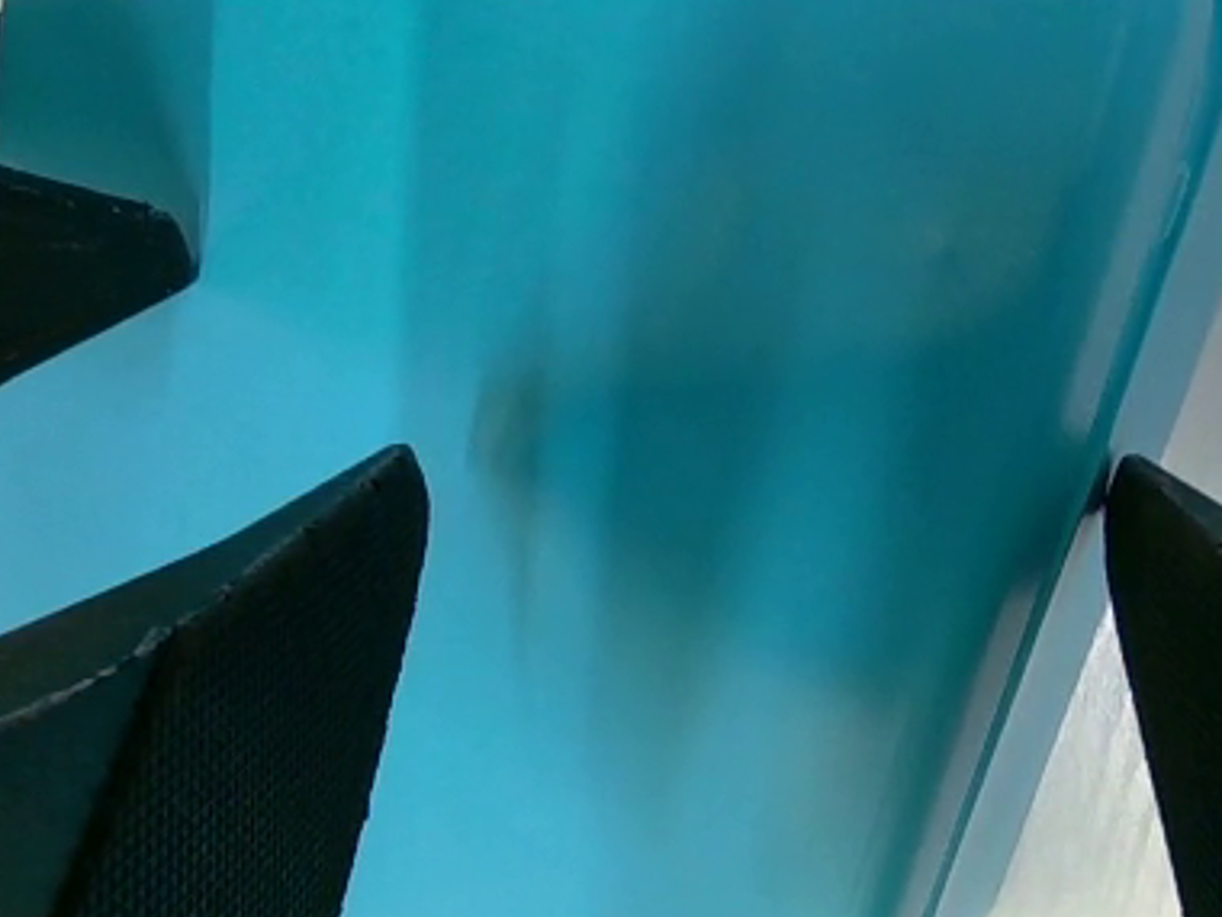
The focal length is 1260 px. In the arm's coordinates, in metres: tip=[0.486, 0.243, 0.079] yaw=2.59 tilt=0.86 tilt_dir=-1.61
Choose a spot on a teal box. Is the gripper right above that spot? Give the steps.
Teal box: pixel (709, 123)
Spot straight below the gripper: (759, 491)
Offset right in the image ≈ 0.001 m
Offset up in the image ≈ 0.043 m
Image right, in the arm's axes = (cos(yaw), sin(yaw)) = (cos(2.59), sin(2.59)) = (-0.852, 0.524)
Image up, in the arm's axes = (-sin(yaw), cos(yaw)) = (-0.524, -0.852)
Move = offset right × image right + offset up × image up = 0.001 × (-0.852, 0.524) + 0.043 × (-0.524, -0.852) = (-0.023, -0.036) m
Goal = tip + move = (0.486, 0.243) + (-0.023, -0.036) = (0.463, 0.207) m
Distance to move = √((-0.023)² + (-0.036)²) = 0.043 m
Lined up (within 0.02 m)? 0.043 ≥ 0.02, so no
